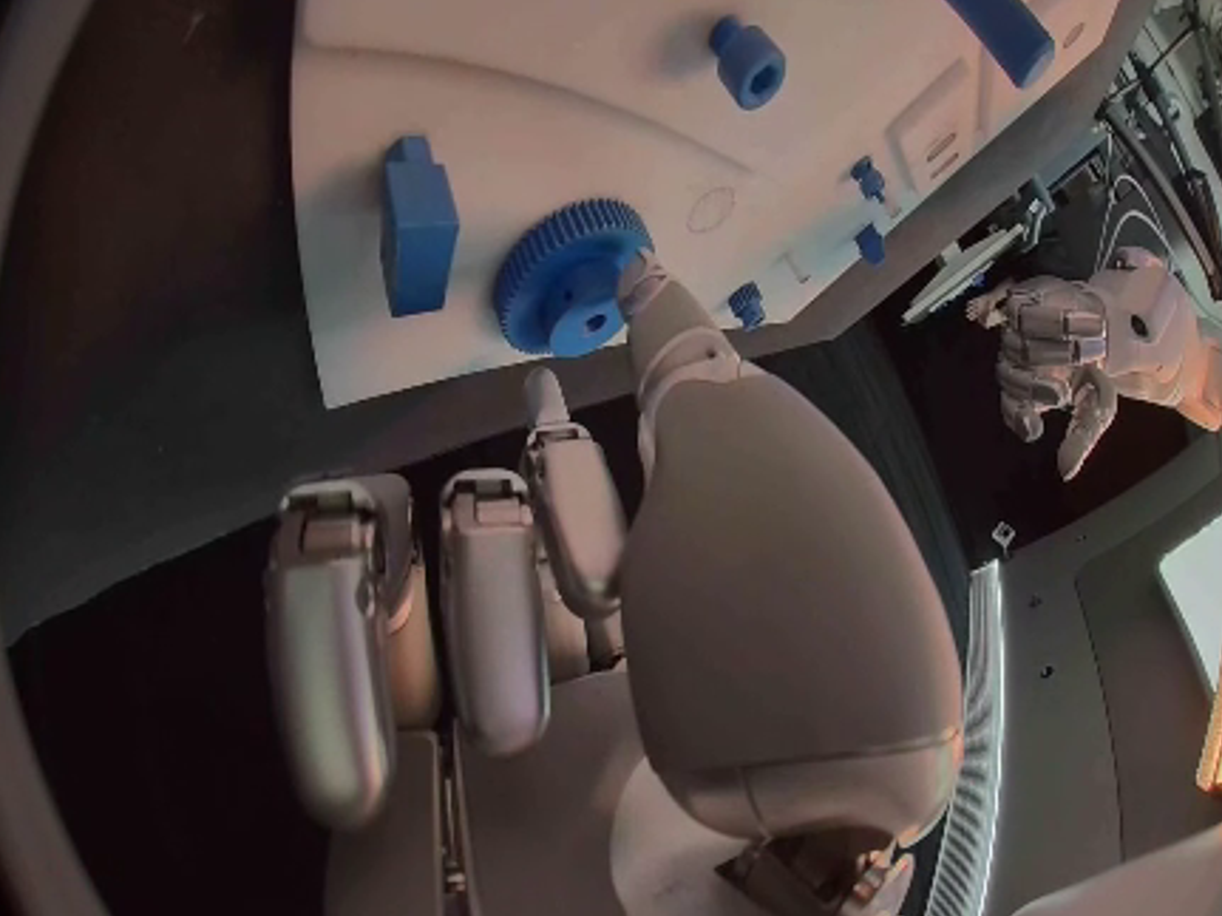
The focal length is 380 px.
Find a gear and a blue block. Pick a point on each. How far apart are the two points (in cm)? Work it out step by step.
Gear: at (568, 276), depth ≈ 11.5 cm
Blue block: at (415, 228), depth ≈ 5.6 cm
Gap across the image ≈ 2.0 cm
Depth gap = 11.5 − 5.6 = 5.9 cm
Distance = √(gap across the image² + depth gap²) = √(2.0² + 5.9²) = 6.2 cm
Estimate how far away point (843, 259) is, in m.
0.293
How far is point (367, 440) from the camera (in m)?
0.155
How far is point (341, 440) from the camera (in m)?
0.142
